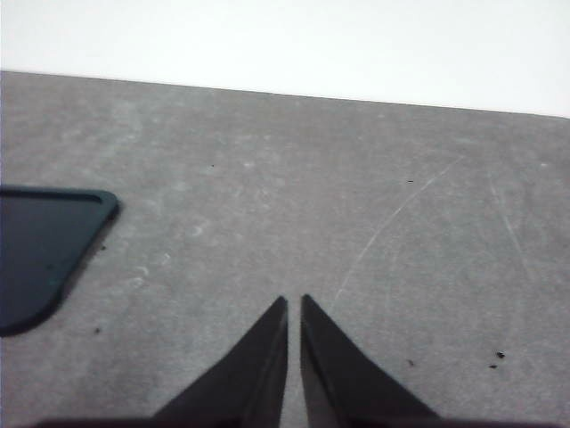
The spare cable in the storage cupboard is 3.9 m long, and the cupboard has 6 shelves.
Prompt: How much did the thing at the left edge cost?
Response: Can't tell from the photo

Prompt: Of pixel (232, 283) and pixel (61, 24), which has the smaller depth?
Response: pixel (232, 283)

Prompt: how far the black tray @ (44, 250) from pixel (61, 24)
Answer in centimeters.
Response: 51

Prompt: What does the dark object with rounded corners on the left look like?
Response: Part of a black tray

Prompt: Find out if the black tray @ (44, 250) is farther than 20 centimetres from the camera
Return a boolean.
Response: True

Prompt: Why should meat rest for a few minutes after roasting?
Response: Resting helps the meat keep more of its juices when it is cut.

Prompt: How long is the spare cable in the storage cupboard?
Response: 3.9 m

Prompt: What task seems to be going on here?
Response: Unclear; nothing is being held or moved

